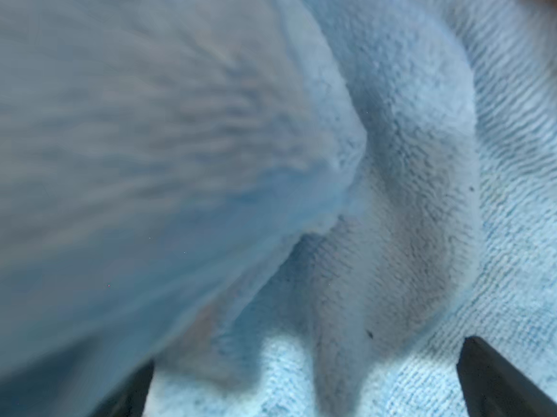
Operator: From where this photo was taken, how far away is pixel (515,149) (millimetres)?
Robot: 84 mm
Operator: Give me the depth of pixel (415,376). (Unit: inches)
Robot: 4.5 in
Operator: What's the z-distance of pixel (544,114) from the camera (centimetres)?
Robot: 7.8 cm
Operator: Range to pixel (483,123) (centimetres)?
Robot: 8.3 cm
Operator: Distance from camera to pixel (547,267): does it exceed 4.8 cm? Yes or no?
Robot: yes
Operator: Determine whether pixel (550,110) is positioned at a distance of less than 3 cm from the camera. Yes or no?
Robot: no
